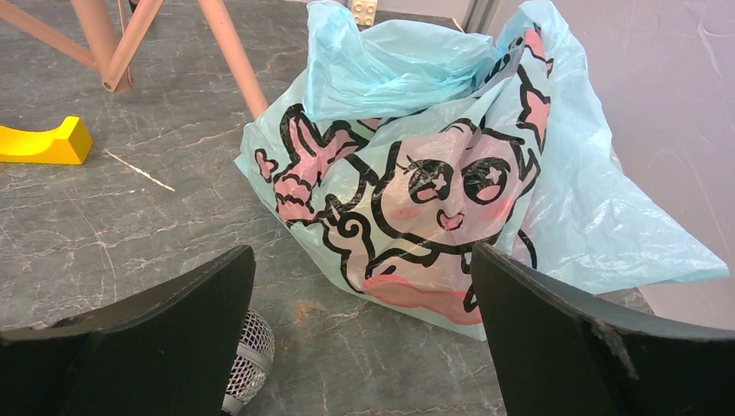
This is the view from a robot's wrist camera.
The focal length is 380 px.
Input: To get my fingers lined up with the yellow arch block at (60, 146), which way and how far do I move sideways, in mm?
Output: 211 millimeters to the left, more or less.
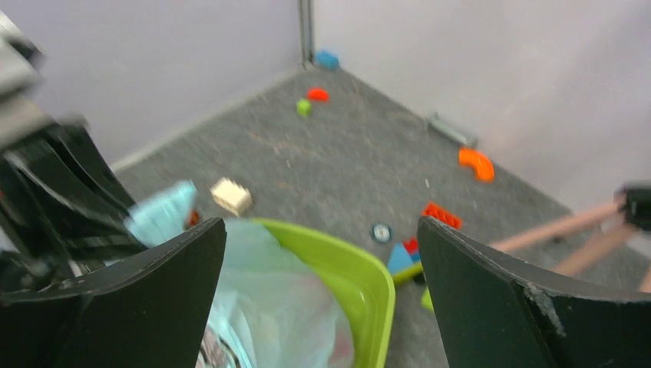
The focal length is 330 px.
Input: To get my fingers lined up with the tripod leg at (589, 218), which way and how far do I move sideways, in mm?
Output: 264 millimeters to the right, more or less.
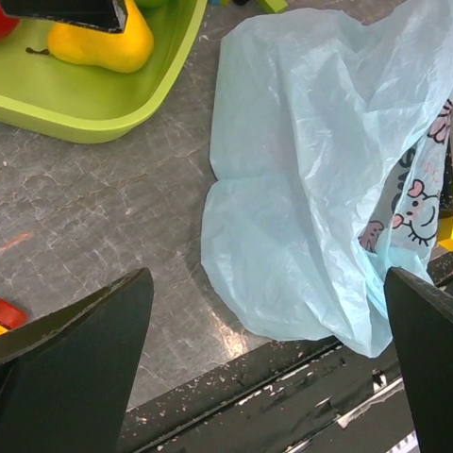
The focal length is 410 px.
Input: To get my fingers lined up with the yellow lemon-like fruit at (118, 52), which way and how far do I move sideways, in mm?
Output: 132 millimeters to the left, more or less.
